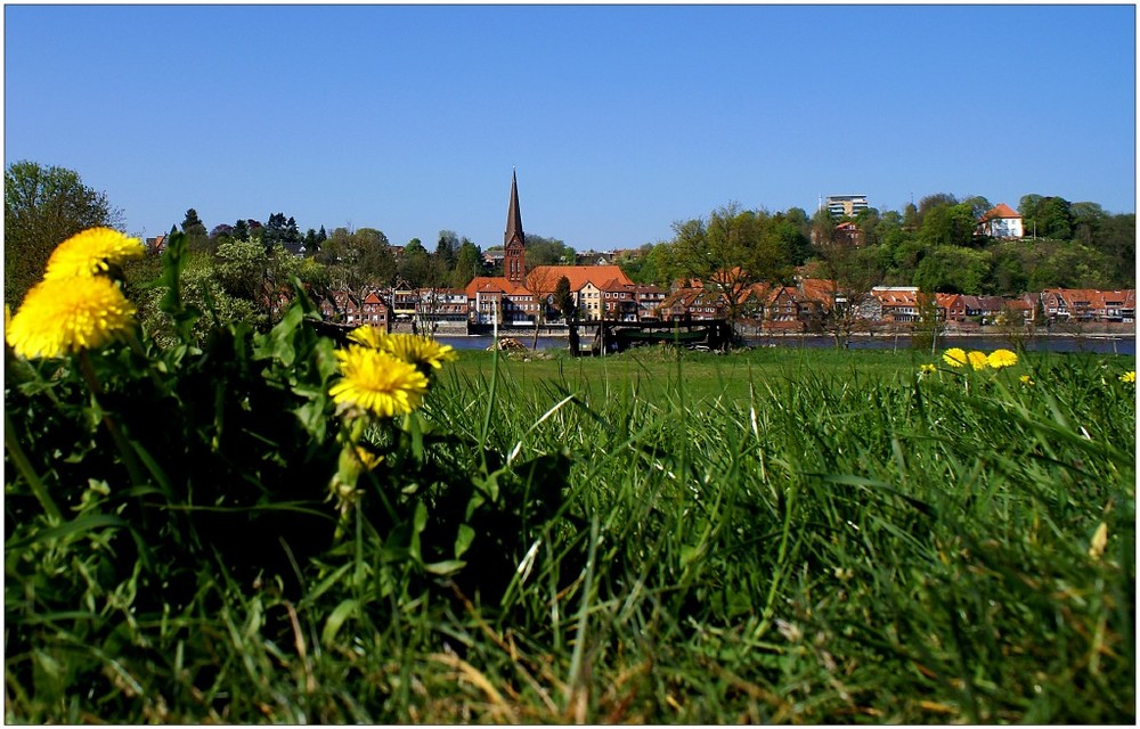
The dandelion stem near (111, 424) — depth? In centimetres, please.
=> 59.0 centimetres
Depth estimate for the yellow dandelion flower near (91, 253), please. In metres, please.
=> 0.591 metres
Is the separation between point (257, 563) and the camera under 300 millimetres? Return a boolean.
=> False
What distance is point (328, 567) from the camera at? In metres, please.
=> 0.593 metres
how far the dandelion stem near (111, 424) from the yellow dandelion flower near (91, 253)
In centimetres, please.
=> 6.4 centimetres
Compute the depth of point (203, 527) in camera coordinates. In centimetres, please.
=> 59.5 centimetres
